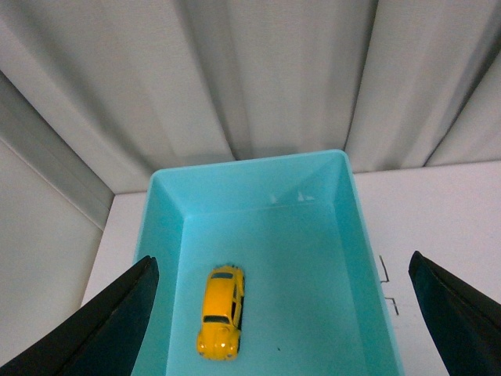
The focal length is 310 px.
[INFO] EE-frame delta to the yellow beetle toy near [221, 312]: 4.0 centimeters to the left, 20.9 centimeters down and 14.7 centimeters forward
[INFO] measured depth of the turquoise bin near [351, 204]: 34.4 centimeters
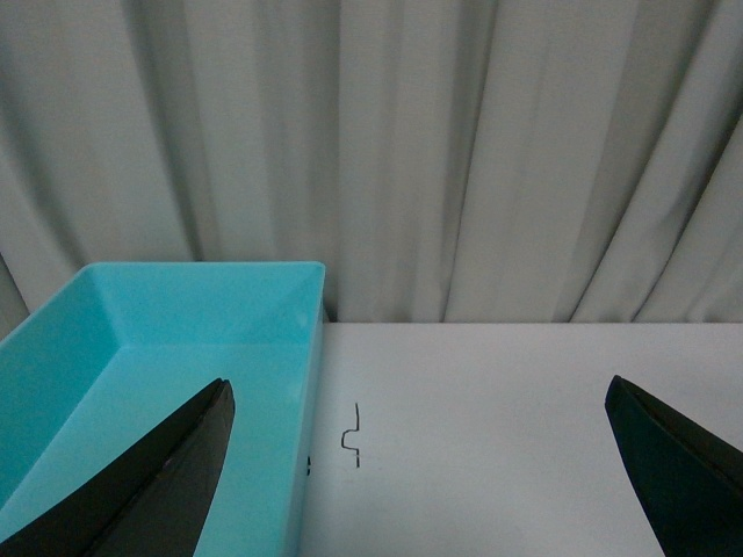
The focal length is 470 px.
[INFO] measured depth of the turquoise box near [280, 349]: 49.8 centimeters
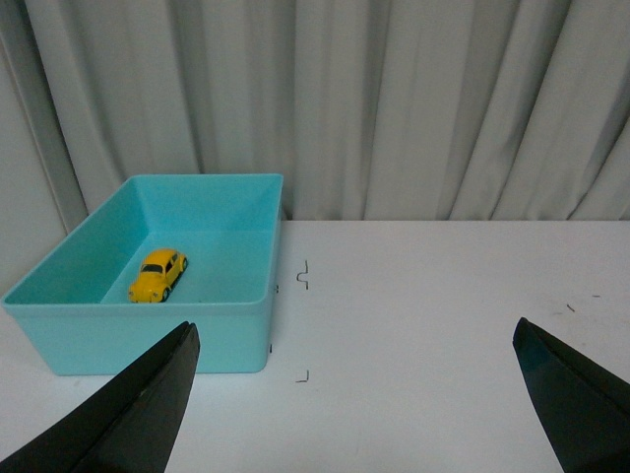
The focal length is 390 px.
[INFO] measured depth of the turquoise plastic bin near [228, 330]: 37.0 centimeters
